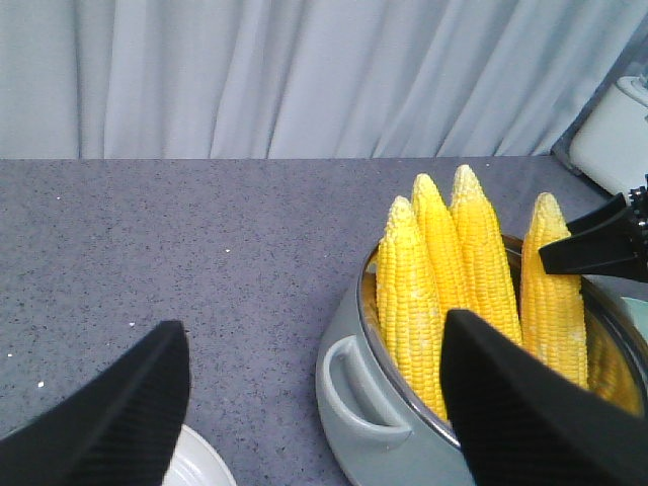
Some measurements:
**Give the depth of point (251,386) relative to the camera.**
Point (251,386) sits about 438 mm away.

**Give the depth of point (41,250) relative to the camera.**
Point (41,250) sits about 495 mm away.

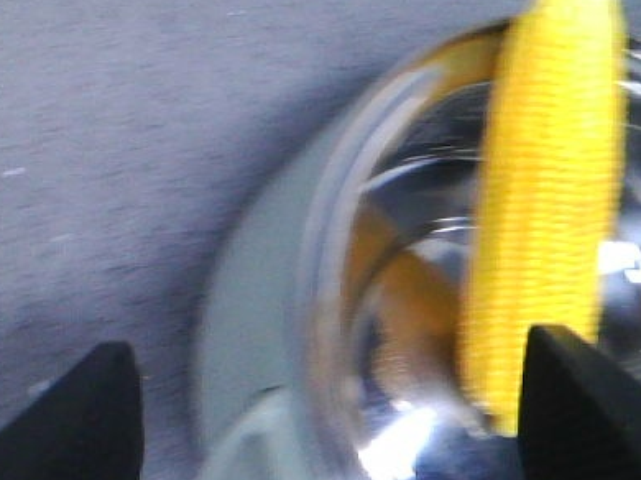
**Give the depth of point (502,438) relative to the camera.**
Point (502,438) sits about 355 mm away.

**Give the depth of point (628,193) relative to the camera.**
Point (628,193) sits about 365 mm away.

